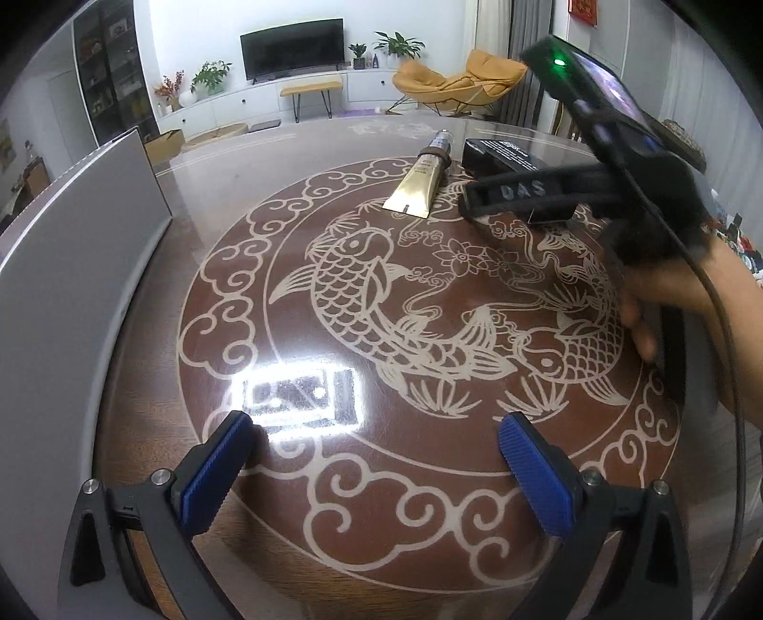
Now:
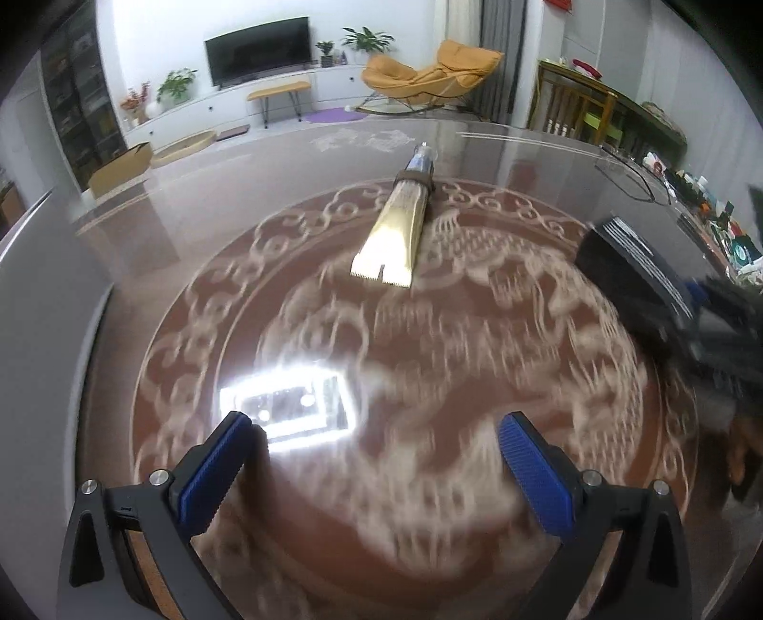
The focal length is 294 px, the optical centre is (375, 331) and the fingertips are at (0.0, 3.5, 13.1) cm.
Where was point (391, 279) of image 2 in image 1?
[413, 213]
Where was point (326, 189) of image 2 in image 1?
[363, 159]
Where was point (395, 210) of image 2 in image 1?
[417, 173]
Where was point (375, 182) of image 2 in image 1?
[403, 157]
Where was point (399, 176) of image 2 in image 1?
[422, 151]
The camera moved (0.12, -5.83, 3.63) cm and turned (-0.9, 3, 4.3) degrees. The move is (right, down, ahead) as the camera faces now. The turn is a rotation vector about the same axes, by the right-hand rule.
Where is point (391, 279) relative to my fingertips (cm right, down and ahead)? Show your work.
Match in image 1: (413, 213)
Lens distortion: too large to triangulate
Estimated depth ≈ 15.9 cm
Right of the camera = (x - centre x) * depth / focal length = (391 - 375) * 15.9 / 294 = 0.9 cm
Down from the camera = (y - centre y) * depth / focal length = (279 - 331) * 15.9 / 294 = -2.8 cm
Offset = (right, down, depth) - fingertips = (0.9, -2.8, 15.9) - (0.0, 3.5, 13.1) = (0.9, -6.3, 2.8) cm
Between the fingers? no
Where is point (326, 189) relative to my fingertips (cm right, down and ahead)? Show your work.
Match in image 1: (363, 159)
Lens distortion: too large to triangulate
Estimated depth ≈ 21.6 cm
Right of the camera ≈ -3.9 cm
Down from the camera ≈ -11.5 cm
Offset = (right, down, depth) - fingertips = (-3.9, -11.5, 21.6) - (0.0, 3.5, 13.1) = (-3.9, -15.0, 8.5) cm
Between the fingers? no
